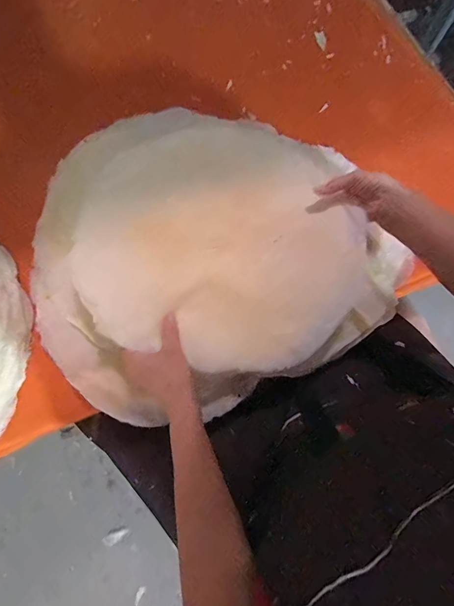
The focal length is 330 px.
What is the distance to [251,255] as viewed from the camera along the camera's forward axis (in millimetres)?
460

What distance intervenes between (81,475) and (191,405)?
2.470 feet

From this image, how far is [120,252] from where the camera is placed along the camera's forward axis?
0.437 metres

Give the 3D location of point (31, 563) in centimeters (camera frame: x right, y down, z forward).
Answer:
(-51.2, 67.8, 85.8)

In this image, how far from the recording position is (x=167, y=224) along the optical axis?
0.462 meters

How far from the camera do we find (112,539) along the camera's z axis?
867 mm

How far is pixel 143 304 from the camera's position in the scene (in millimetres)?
412

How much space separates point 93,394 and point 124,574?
748 millimetres

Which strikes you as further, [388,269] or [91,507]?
[91,507]

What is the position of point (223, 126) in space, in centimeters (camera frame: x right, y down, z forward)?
(-0.6, -28.3, 51.2)

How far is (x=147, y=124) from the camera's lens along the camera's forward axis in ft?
1.705

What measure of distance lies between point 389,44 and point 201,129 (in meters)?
0.410

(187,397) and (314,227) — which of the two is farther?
(314,227)

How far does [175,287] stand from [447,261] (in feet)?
1.077

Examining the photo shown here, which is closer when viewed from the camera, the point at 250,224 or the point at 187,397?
the point at 187,397

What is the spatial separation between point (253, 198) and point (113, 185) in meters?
0.207

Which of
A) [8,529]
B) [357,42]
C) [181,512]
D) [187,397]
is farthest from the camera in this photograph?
[8,529]

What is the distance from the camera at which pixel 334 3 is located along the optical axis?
61.9 centimetres

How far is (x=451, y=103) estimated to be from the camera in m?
0.572

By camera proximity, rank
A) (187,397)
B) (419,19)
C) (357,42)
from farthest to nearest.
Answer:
(419,19) → (357,42) → (187,397)

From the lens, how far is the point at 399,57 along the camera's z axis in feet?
1.911

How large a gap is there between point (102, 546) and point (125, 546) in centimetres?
6.0

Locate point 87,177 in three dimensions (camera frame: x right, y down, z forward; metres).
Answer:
(-0.206, -0.185, 0.470)
